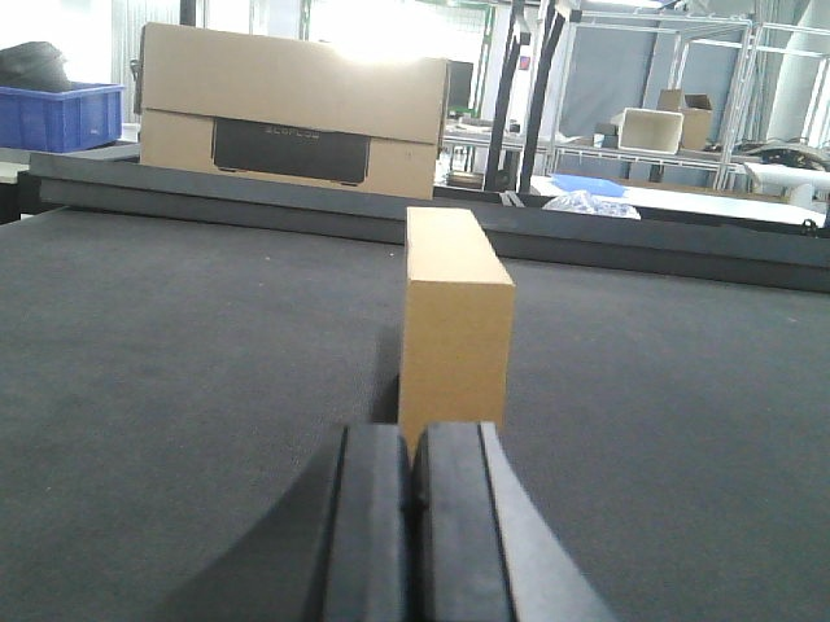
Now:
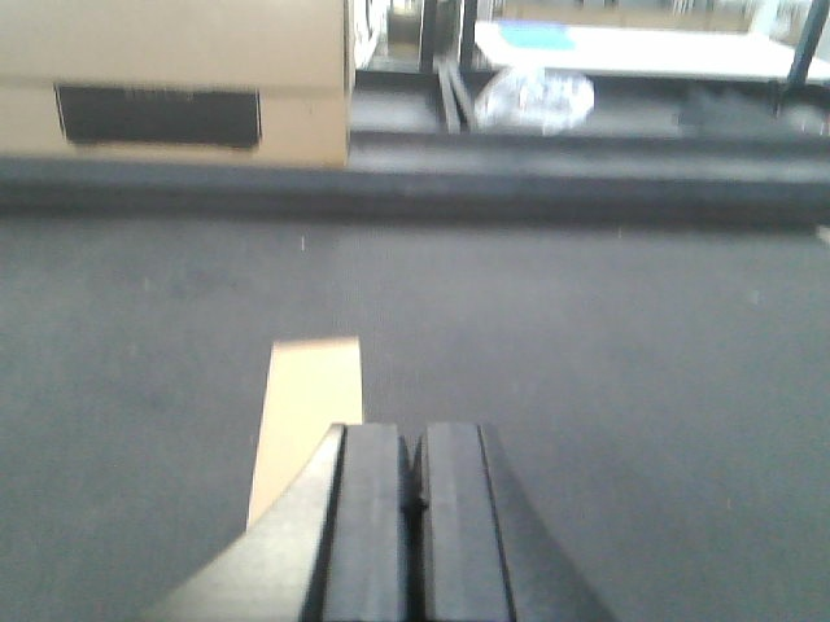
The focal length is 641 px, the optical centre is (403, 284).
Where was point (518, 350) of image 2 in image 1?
[575, 325]
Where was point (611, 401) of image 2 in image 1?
[664, 359]
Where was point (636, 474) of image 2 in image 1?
[690, 398]
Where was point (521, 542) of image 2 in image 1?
on the gripper
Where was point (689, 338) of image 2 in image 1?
[735, 335]
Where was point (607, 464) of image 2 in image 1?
[663, 390]
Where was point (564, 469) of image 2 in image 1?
[623, 388]
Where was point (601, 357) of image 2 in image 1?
[652, 335]
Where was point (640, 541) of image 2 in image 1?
[697, 431]
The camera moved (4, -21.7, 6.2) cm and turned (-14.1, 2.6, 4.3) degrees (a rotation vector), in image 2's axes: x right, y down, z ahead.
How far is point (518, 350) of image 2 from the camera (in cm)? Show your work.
Match in image 1: (575, 325)
Lens distortion: small
With the camera's turn undone = (575, 325) rotated by (14.1, -2.6, -4.3) degrees = (543, 154)
Shift in y = 154 − 350 = -196 px
Pixels from centre = 154 − 284 = -130 px
Depth = (focal length × move down − pixels from centre × move ahead) ÷ shift = (641 × (-21.7) − (-130) × 6.2) ÷ (-196) = (-13909.7 − (-806)) ÷ (-196) = -13103.7 ÷ (-196) = 66.9 cm
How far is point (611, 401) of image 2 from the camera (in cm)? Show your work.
Match in image 1: (664, 359)
Lens distortion: small
With the camera's turn undone = (664, 359) rotated by (14.1, -2.6, -4.3) degrees = (631, 182)
Shift in y = 182 − 401 = -219 px
Pixels from centre = 182 − 284 = -102 px
Depth = (focal length × move down − pixels from centre × move ahead) ÷ shift = (641 × (-21.7) − (-102) × 6.2) ÷ (-219) = (-13909.7 − (-632.4)) ÷ (-219) = -13277.3 ÷ (-219) = 60.6 cm
